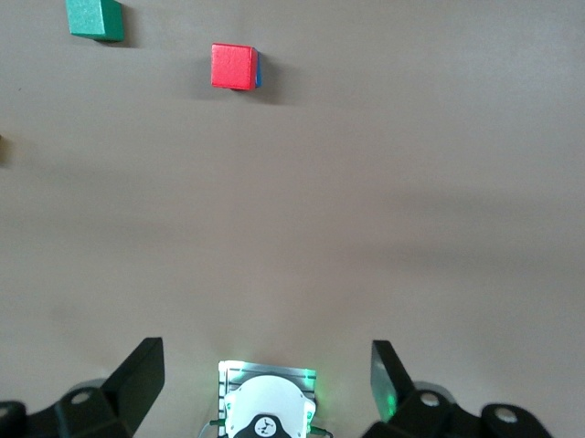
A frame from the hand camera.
Q1. The red block: does the gripper go up or down in its camera picture to point straight at it?
A1. up

Q2. Left or right of the claw is the red block?
A2. left

Q3. Ignoring left-right and up-down, how far ahead of the fingers along the tool axis is the red block? Report lengths in inches.
A3. 11.8

